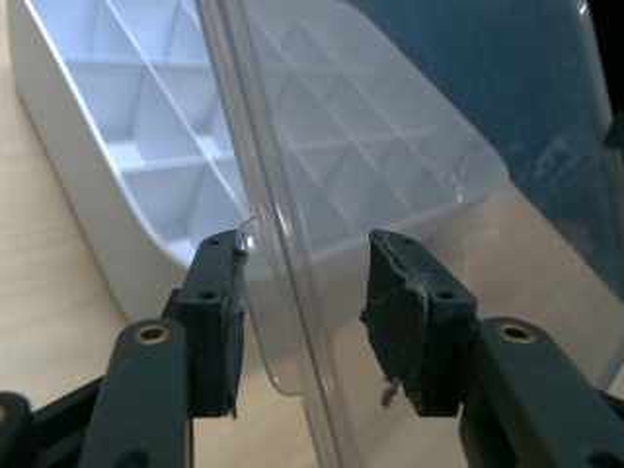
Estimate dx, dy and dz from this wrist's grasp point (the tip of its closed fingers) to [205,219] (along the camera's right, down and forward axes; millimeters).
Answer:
(-58, -16, 116)

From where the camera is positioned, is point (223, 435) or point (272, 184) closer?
point (272, 184)

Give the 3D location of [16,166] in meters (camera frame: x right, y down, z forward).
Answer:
(-0.163, -0.037, 0.218)

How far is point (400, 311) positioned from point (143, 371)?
1.97 inches

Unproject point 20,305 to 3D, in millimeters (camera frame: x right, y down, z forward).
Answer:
(-132, 32, 180)

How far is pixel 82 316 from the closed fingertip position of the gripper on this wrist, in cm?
13.7

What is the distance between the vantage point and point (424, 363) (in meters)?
0.078

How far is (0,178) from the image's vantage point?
210 mm

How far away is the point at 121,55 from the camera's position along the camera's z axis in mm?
256

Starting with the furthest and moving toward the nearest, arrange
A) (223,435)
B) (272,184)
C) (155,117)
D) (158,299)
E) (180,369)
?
(155,117), (223,435), (158,299), (272,184), (180,369)

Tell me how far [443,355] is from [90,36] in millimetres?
308

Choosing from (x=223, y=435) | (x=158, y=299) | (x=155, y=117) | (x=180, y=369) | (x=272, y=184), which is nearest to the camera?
(x=180, y=369)

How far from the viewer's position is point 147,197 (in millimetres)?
205

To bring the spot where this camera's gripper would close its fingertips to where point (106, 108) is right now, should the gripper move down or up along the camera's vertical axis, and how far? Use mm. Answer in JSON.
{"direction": "up", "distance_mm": 84}

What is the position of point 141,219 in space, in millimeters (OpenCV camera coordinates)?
(-62, -5, 149)

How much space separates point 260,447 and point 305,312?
0.450 feet

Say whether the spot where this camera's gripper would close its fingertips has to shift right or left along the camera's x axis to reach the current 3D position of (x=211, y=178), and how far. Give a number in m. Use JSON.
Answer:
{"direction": "left", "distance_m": 0.051}

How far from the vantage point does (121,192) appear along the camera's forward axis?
6.05 inches

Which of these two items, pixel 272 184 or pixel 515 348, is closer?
pixel 515 348

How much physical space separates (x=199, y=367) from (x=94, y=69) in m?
0.215

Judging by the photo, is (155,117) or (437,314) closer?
(437,314)

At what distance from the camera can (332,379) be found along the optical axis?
0.095 m

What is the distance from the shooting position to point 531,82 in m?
0.264

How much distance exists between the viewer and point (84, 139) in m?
0.171

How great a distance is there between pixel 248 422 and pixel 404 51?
194 mm

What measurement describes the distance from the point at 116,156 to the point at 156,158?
2.7 cm

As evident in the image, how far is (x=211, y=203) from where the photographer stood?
223mm
